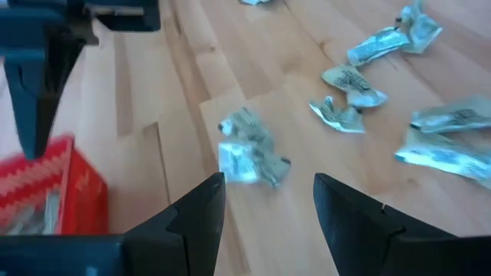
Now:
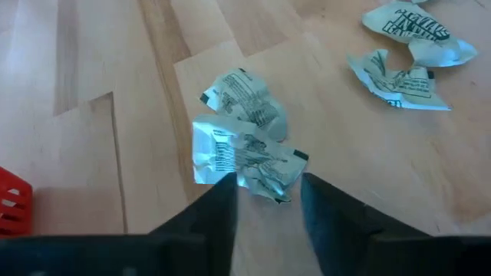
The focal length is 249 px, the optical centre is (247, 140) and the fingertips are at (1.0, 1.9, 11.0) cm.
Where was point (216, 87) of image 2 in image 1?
[228, 119]
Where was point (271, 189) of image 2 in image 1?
[269, 178]
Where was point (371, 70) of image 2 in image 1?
[324, 108]
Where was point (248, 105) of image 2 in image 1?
[247, 130]
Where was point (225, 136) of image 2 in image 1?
[239, 151]
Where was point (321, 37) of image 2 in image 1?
[296, 86]
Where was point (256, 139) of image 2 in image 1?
[258, 151]
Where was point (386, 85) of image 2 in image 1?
[332, 117]
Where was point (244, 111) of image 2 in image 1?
[245, 134]
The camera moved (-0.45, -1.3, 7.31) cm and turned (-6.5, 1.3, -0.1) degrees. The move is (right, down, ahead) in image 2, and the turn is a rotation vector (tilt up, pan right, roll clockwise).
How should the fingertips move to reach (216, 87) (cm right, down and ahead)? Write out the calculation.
Match in image 1: (228, 119)
Lens distortion: small
Without the rotation = (228, 119) rotated by (6.5, -1.3, 0.1) degrees = (222, 90)
Disparity in x = 222 − 216 = 6 px, too small to triangulate
Depth ≈ 13.7 cm
Right of the camera = (x − centre x) × depth ÷ focal length = (216 − 247) × 13.7 ÷ 249 = -1.7 cm
Down from the camera = (y − centre y) × depth ÷ focal length = (87 − 140) × 13.7 ÷ 249 = -2.9 cm
From the fingertips = (right, down, depth) − fingertips = (-1.7, -2.9, 13.7) − (1.0, 1.9, 11.0) = (-2.7, -4.8, 2.7) cm
Between the fingers? no
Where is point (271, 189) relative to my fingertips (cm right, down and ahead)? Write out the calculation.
Match in image 1: (269, 178)
Lens distortion: small
Without the rotation = (269, 178) rotated by (6.5, -1.3, 0.1) degrees = (263, 149)
Disparity in y = 149 − 189 = -40 px
Pixels from centre = 149 − 140 = 9 px
Depth = (focal length × move down − pixels from centre × move ahead) ÷ disparity = (249 × (-1.3) − 9 × 7.31) ÷ (-40) = (-323.7 − 65.79) ÷ (-40) = -389.49 ÷ (-40) = 9.7 cm
Right of the camera = (x − centre x) × depth ÷ focal length = (271 − 247) × 9.7 ÷ 249 = 0.9 cm
Down from the camera = (y − centre y) × depth ÷ focal length = (189 − 140) × 9.7 ÷ 249 = 1.9 cm
From the fingertips = (right, down, depth) − fingertips = (0.9, 1.9, 9.7) − (1.0, 1.9, 11.0) = (-0.1, 0.0, -1.3) cm
Between the fingers? yes
